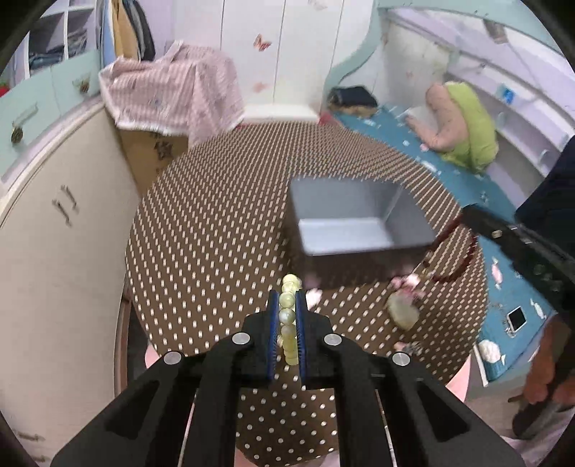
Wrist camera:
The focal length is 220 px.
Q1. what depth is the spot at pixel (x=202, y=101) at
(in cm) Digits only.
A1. 71.7

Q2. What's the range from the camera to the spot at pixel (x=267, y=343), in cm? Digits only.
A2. 8.0

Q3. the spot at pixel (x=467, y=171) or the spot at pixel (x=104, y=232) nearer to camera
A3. spot at pixel (x=104, y=232)

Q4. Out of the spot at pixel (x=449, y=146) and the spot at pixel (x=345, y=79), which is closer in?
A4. spot at pixel (x=449, y=146)

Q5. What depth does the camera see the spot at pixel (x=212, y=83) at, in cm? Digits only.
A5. 80.8

